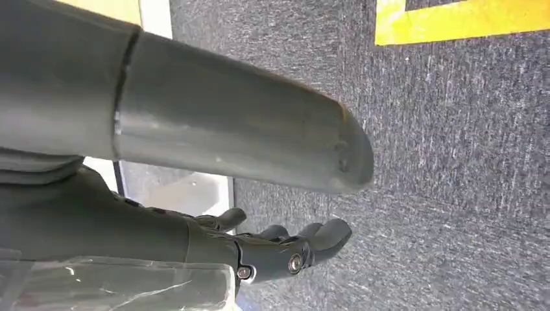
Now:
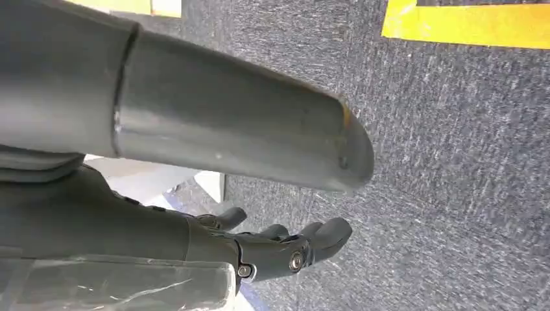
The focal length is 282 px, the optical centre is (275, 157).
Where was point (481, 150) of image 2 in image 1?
[501, 141]
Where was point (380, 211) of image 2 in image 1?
[404, 222]
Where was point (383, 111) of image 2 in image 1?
[390, 118]
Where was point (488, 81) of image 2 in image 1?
[493, 70]
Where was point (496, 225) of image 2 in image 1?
[535, 218]
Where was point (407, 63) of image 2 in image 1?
[406, 66]
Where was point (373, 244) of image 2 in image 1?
[402, 259]
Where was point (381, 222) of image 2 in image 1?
[407, 233]
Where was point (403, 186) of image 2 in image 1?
[424, 191]
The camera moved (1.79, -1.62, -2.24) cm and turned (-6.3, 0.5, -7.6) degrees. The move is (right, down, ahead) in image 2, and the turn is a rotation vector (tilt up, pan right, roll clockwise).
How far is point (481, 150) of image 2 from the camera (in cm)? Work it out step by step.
Match in image 1: (501, 141)
Lens distortion: small
Corrected for the turn = (501, 141) rotated by (6.3, -0.5, 7.6) degrees = (501, 140)
Disparity in x = 501 - 481 = 20 px
Pixels from centre = 501 - 275 = 226 px
Depth = (focal length * move right - pixels from centre * move ahead) / disparity = (282 * 1.79 - 226 * (-2.24)) / 20 = (504.78 - (-506.24)) / 20 = 1011.02 / 20 = 50.6 cm
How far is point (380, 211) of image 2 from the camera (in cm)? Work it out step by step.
Match in image 1: (404, 222)
Lens distortion: small
Corrected for the turn = (404, 222) rotated by (6.3, -0.5, 7.6) degrees = (391, 206)
Disparity in x = 391 - 380 = 11 px
Pixels from centre = 391 - 275 = 116 px
Depth = (focal length * move right - pixels from centre * move ahead) / disparity = (282 * 1.79 - 116 * (-2.24)) / 11 = (504.78 - (-259.84)) / 11 = 764.62 / 11 = 69.5 cm
